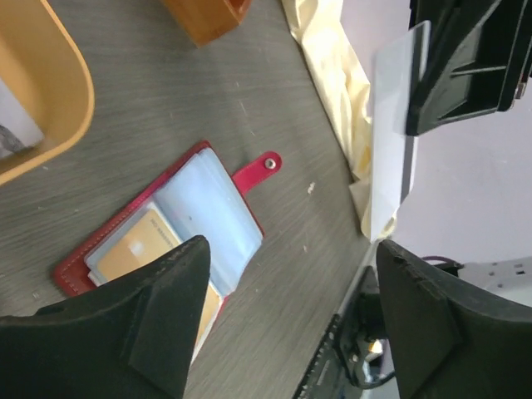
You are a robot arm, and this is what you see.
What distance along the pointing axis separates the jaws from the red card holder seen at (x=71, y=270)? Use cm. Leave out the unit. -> 0.6
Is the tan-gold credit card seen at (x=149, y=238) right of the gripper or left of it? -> left
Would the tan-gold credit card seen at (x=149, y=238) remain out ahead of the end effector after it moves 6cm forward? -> No
